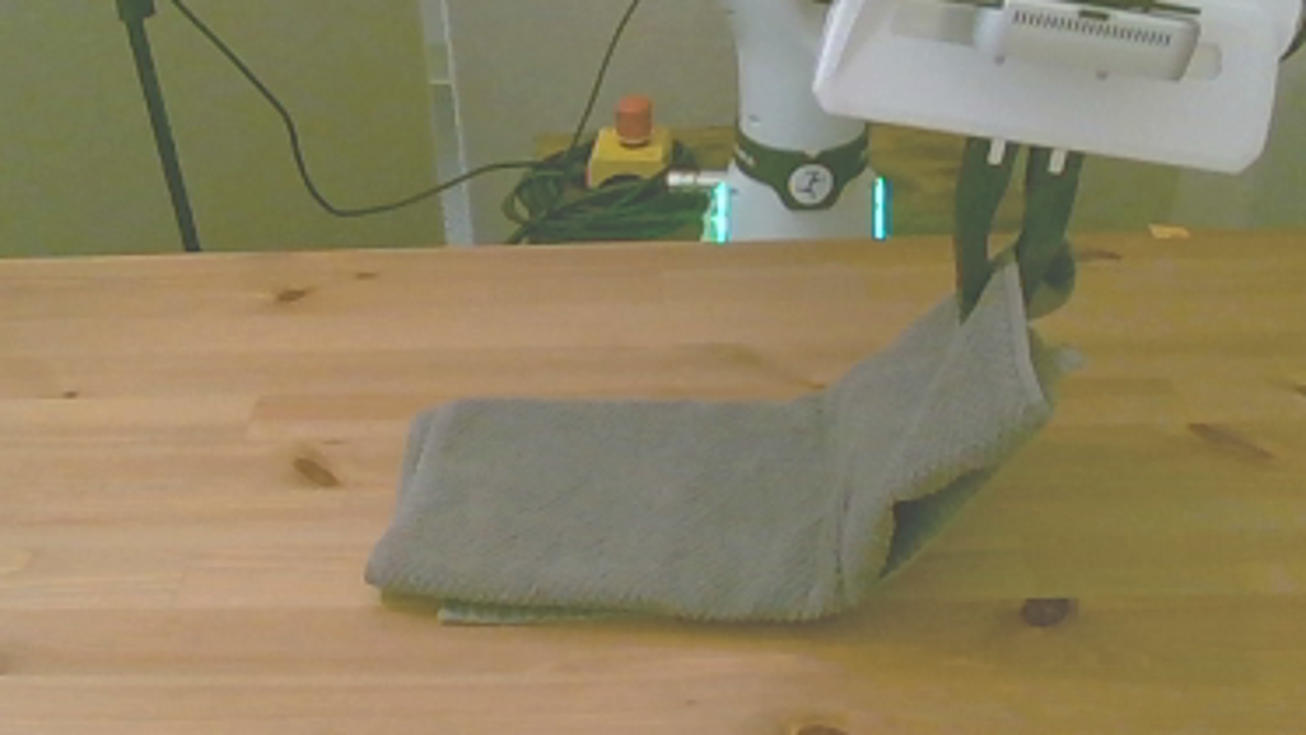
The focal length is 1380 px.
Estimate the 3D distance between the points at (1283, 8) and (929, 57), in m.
0.152
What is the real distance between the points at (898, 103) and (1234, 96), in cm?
14.3
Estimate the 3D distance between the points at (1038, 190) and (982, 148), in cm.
3.3
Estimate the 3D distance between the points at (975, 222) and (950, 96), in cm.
6.2
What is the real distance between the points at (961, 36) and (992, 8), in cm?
1.7
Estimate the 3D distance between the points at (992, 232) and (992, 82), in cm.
7.1
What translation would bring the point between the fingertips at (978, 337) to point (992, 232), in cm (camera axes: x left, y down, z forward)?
0.2, -4.8, -2.9
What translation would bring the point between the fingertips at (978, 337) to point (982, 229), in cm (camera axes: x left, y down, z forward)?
0.7, -5.0, -2.9
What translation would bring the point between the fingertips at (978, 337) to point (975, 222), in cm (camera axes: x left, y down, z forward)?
1.0, -5.3, -3.0
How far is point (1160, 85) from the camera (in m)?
0.596
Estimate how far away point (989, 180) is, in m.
0.624
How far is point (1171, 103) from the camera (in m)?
0.598
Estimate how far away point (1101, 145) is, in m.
0.608
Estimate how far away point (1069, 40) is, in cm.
59.6
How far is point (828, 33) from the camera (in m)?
0.601
